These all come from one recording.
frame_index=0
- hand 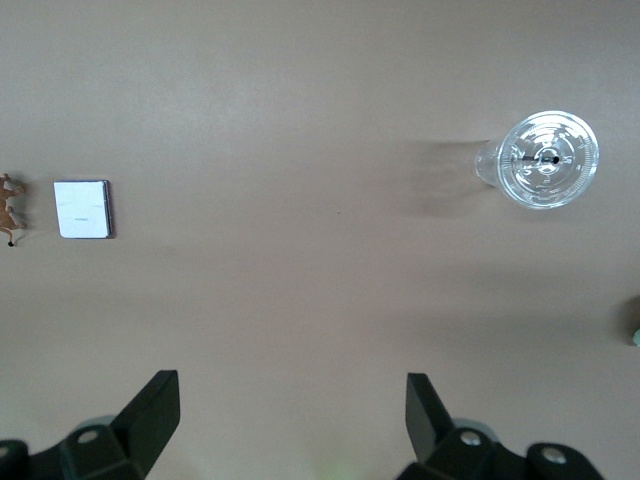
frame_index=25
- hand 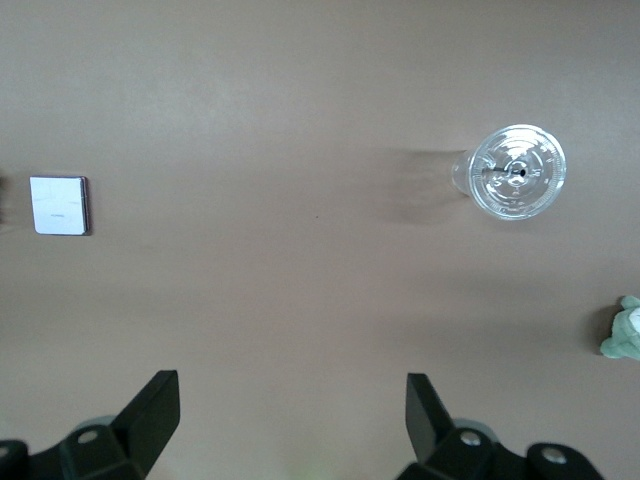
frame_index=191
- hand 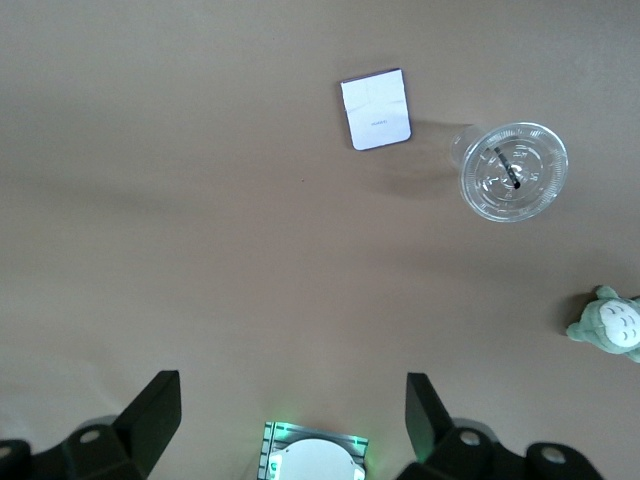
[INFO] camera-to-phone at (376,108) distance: 482mm.
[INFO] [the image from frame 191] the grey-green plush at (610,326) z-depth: 519mm.
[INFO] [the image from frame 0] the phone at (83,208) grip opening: 81mm.
